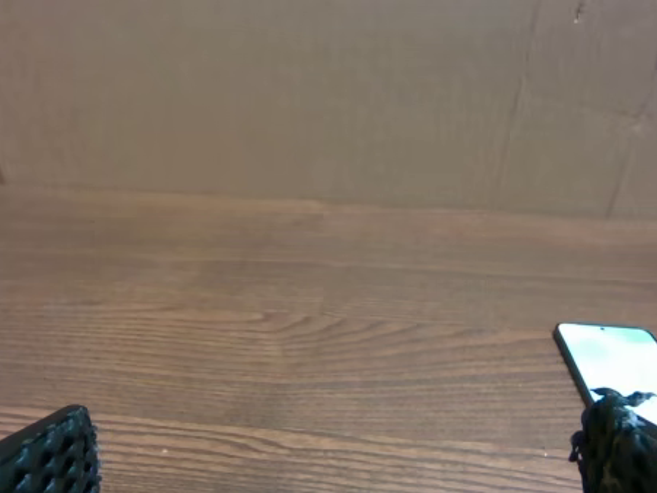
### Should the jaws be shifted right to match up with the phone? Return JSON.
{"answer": true}

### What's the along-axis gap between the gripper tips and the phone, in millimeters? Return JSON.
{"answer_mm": 214}

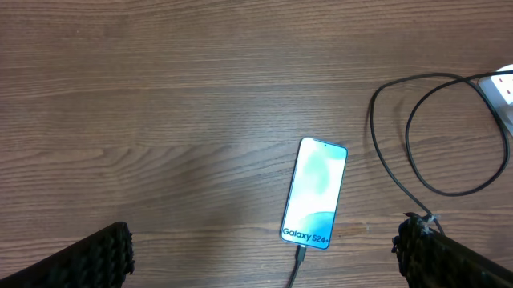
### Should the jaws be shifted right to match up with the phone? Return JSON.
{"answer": true}

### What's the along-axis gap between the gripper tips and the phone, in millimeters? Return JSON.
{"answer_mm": 255}

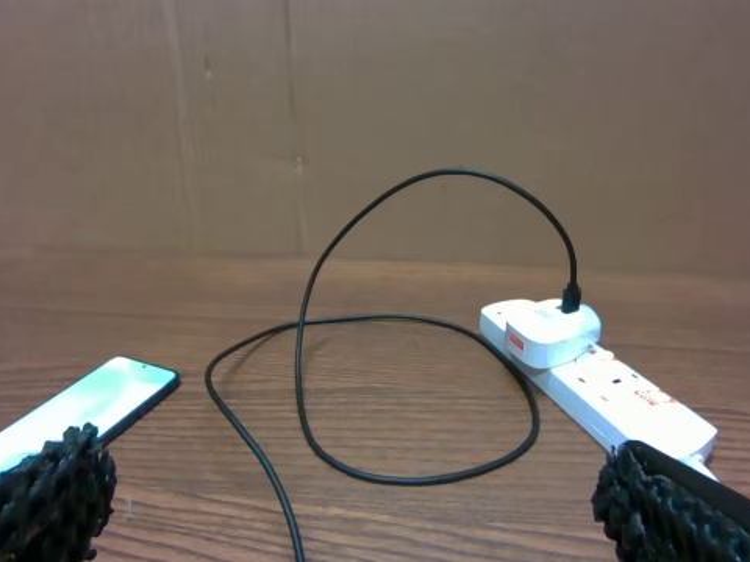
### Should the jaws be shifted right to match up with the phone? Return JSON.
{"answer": false}

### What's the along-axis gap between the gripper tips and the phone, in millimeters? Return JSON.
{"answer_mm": 242}

